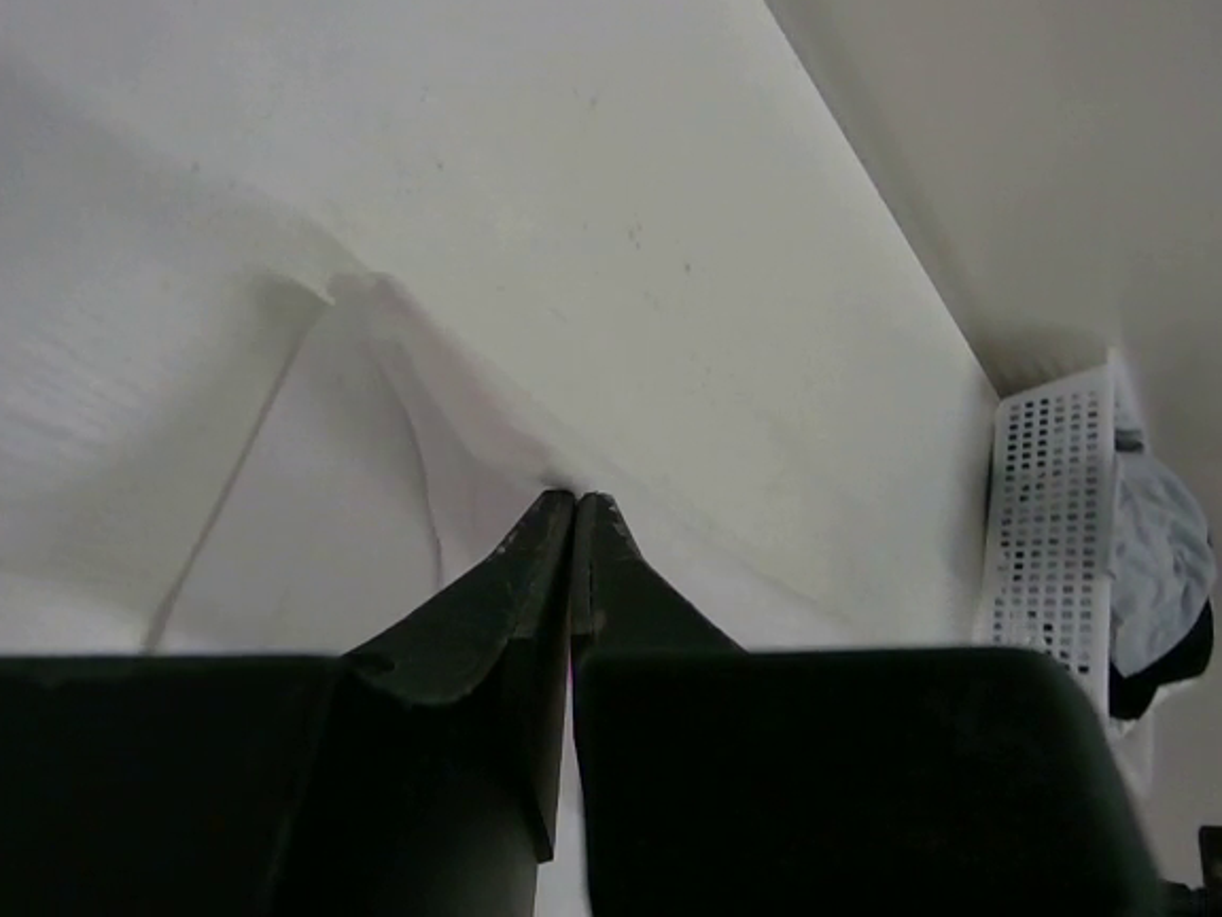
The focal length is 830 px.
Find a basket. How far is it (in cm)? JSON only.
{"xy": [1046, 561], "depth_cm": 67.7}
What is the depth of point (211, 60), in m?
0.23
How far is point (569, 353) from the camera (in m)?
0.34
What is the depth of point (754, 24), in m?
0.48
